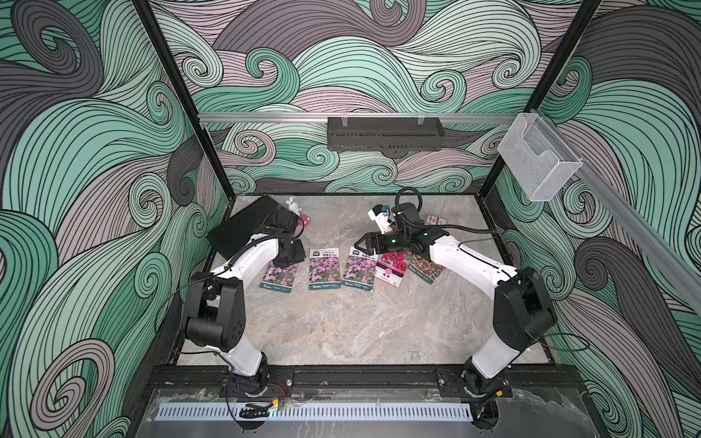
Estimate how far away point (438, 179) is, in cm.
122.5
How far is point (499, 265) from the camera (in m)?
0.514
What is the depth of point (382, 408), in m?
0.712
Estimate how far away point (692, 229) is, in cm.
51.9
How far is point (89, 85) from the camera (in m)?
0.585
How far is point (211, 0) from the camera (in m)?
0.738
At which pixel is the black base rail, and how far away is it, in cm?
(162, 382), 75.5 cm
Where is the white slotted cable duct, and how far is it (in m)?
(192, 412), 0.711 m
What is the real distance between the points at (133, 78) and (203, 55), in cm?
21.5
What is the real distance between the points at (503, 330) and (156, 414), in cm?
88.0
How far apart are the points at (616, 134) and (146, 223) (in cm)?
126.4
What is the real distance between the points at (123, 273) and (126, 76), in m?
0.506
